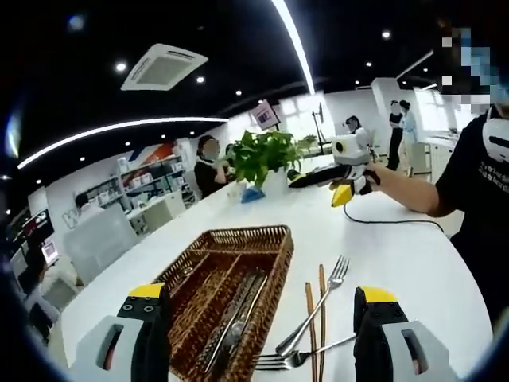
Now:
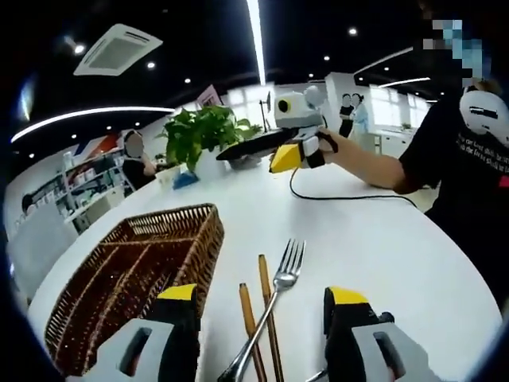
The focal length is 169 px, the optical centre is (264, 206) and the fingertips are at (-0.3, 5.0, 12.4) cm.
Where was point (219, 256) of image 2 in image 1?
[291, 263]
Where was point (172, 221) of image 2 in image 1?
[252, 236]
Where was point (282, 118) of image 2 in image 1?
[338, 156]
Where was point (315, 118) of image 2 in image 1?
[363, 158]
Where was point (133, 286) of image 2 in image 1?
[229, 283]
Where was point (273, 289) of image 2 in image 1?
[327, 287]
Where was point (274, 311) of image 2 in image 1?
[326, 301]
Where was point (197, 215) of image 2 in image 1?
[274, 233]
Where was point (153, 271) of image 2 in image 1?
[241, 273]
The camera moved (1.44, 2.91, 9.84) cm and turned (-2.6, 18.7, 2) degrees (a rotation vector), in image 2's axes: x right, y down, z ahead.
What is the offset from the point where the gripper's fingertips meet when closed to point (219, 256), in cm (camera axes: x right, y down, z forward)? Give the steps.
Same point in image 1: (291, 263)
Lens distortion: too large to triangulate
Estimated depth ≈ 22.3 cm
Right of the camera ≈ -6.2 cm
Down from the camera ≈ 7.0 cm
From the fingertips = (right, down, depth) - fingertips = (-6.2, 7.0, 22.3) - (-0.3, 5.0, 12.4) = (-5.9, 2.0, 9.9) cm
Between the fingers? no
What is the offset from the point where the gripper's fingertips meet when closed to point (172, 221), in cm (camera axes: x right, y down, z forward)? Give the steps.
Same point in image 1: (252, 236)
Lens distortion: too large to triangulate
Estimated depth ≈ 28.2 cm
Right of the camera ≈ -17.0 cm
Down from the camera ≈ 2.8 cm
From the fingertips = (right, down, depth) - fingertips = (-17.0, 2.8, 28.2) - (-0.3, 5.0, 12.4) = (-16.7, -2.2, 15.8) cm
Between the fingers? no
